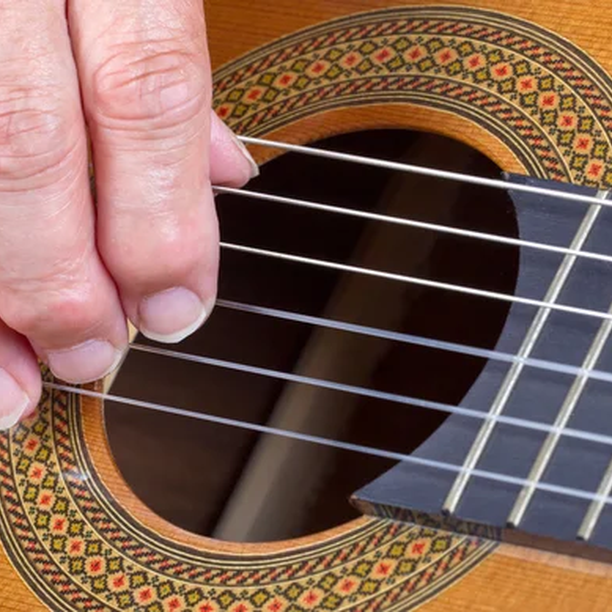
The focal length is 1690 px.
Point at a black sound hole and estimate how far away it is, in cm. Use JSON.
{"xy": [309, 471], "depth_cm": 28.6}
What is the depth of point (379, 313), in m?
0.296
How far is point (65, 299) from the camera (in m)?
0.215
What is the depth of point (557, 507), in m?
0.234
